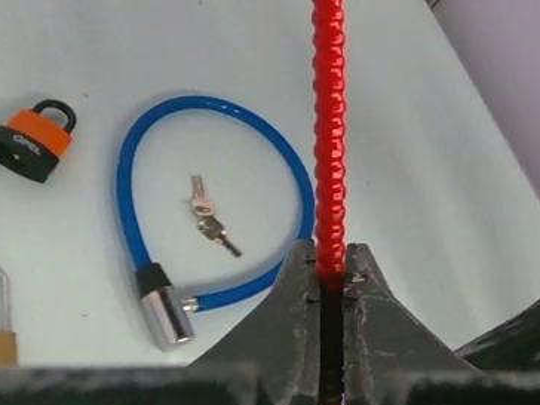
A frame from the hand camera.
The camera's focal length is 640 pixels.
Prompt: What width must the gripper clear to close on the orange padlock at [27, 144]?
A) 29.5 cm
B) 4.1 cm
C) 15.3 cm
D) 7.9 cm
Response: B)

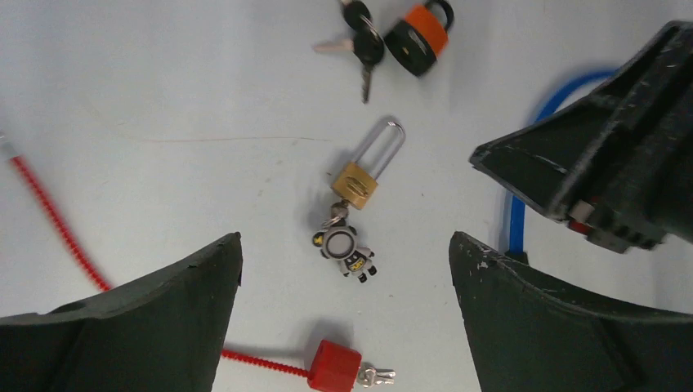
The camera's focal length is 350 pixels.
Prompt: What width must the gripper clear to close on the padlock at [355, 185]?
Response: 2.7 cm

